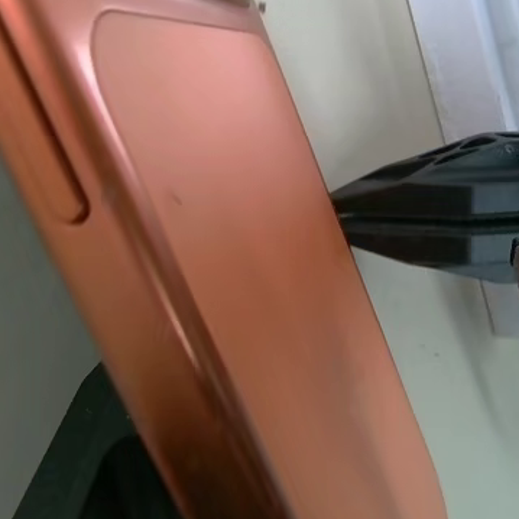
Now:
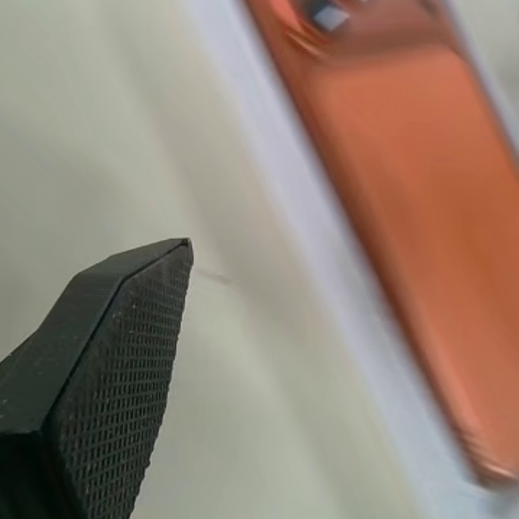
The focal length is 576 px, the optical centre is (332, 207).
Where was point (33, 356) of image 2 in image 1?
on the gripper
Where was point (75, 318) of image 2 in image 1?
on the gripper
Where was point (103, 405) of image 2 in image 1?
on the gripper
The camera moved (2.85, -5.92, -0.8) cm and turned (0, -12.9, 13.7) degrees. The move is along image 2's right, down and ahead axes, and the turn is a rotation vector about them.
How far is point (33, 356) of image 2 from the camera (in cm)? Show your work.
In image 1: it moves with the camera, so can't triangulate
Estimated depth ≈ 6.3 cm
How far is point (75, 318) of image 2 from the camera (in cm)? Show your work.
In image 1: it moves with the camera, so can't triangulate
Estimated depth ≈ 6.9 cm
